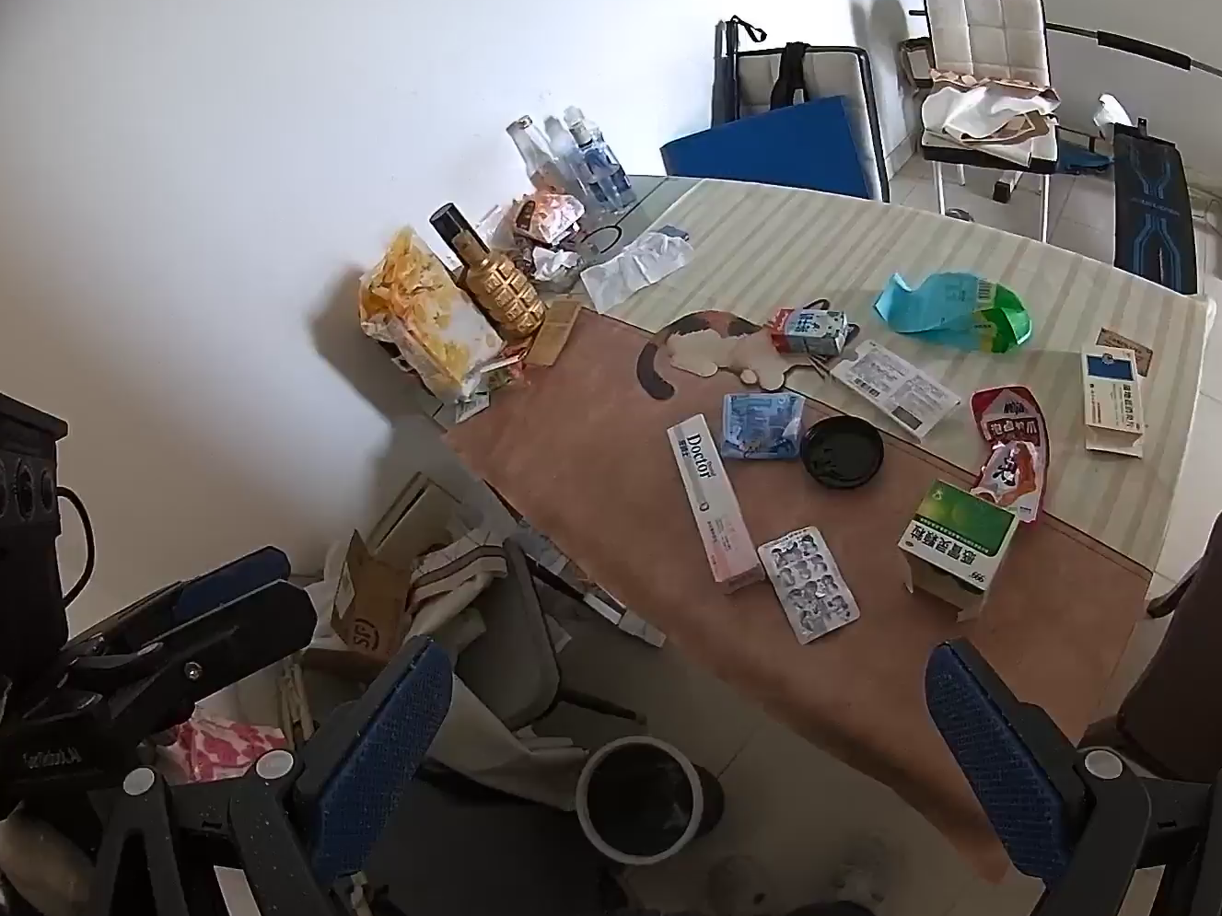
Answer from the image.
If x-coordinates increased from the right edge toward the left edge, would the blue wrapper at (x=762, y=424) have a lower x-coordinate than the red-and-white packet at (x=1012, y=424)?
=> no
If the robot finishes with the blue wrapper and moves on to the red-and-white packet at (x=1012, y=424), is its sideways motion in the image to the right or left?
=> right
